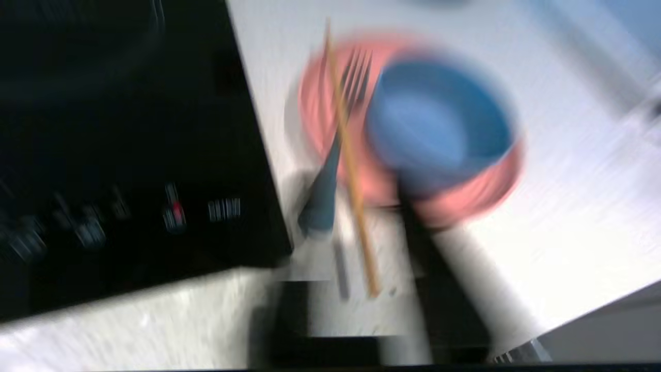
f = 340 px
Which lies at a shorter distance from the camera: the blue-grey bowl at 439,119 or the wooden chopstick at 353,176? wooden chopstick
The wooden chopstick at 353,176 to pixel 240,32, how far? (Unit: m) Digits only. 0.198
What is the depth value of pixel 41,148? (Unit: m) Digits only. 0.225
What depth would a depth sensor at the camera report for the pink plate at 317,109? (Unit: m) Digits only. 0.280
